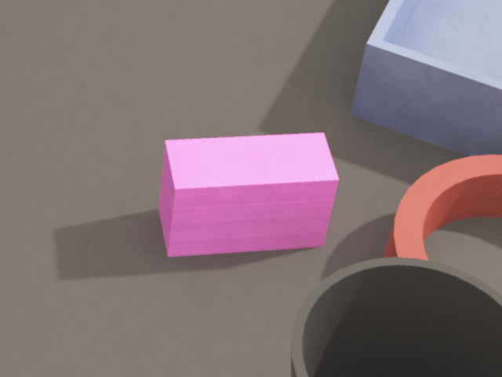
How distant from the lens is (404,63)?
517 millimetres

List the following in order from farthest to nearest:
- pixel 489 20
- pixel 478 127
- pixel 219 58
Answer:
pixel 489 20
pixel 219 58
pixel 478 127

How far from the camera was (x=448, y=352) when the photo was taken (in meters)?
0.40

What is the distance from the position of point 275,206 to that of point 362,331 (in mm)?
86

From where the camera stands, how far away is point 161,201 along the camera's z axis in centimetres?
48.6

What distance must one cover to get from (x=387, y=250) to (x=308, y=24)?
14.5cm

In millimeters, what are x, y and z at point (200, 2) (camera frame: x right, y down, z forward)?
(-23, -83, 586)

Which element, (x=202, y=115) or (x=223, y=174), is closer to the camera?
(x=223, y=174)

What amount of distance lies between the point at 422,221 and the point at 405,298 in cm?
8.7

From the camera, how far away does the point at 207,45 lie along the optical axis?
566 mm

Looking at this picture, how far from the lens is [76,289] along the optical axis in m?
0.46

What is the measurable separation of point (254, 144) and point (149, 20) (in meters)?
0.12

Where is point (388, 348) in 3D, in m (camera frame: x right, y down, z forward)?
(0.043, 0.049, 0.403)

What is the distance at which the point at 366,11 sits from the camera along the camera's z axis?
0.60m

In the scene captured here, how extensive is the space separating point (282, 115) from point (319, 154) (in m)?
0.07

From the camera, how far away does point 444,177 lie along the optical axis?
491mm

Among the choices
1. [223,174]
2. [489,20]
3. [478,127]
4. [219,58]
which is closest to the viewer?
[223,174]

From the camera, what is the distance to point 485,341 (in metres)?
0.39

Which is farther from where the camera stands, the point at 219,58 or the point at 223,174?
the point at 219,58

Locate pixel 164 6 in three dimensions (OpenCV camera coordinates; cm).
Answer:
(-3.9, -8.1, 58.1)

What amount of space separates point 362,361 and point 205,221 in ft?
0.30

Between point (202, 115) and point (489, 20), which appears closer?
point (202, 115)

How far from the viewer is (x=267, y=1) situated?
0.59m
